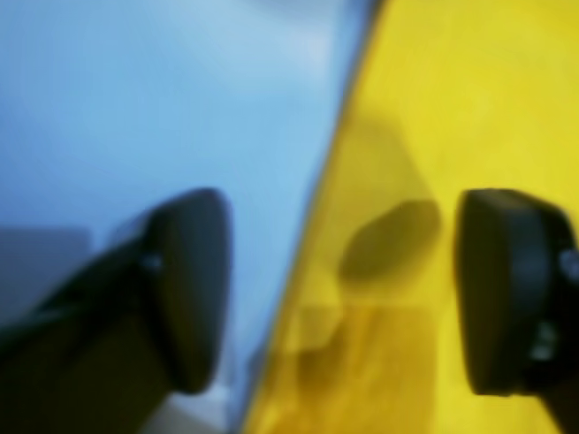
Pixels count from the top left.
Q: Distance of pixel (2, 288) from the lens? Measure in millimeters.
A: 127 millimeters, roughly.
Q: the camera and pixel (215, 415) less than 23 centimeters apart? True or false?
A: True
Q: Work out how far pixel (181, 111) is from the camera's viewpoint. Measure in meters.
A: It's about 0.131 meters away.
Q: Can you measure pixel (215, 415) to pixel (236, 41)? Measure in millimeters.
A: I get 99 millimeters.
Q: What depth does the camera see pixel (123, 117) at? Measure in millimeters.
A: About 130 millimeters from the camera.
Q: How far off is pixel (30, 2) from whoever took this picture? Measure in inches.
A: 5.1 inches, roughly.
